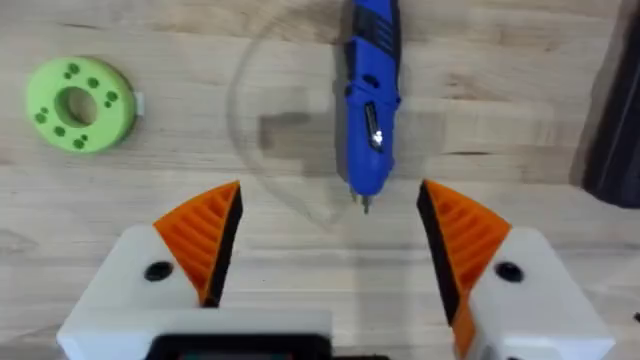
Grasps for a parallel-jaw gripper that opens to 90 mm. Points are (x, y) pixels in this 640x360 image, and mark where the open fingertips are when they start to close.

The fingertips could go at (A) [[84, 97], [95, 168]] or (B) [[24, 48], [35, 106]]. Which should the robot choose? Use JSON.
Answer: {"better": "A", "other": "finger_hits_object"}

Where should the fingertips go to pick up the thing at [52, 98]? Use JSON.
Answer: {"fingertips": [[63, 46], [86, 102]]}

